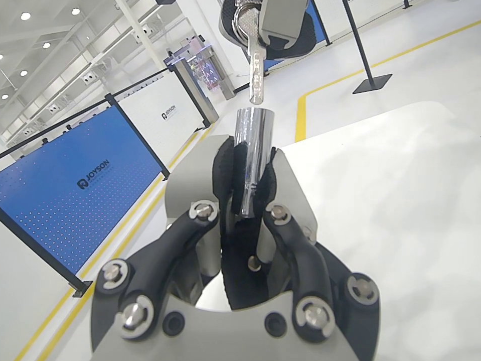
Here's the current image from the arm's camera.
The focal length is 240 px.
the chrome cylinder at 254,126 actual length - 5 cm.
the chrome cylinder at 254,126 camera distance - 12 cm.
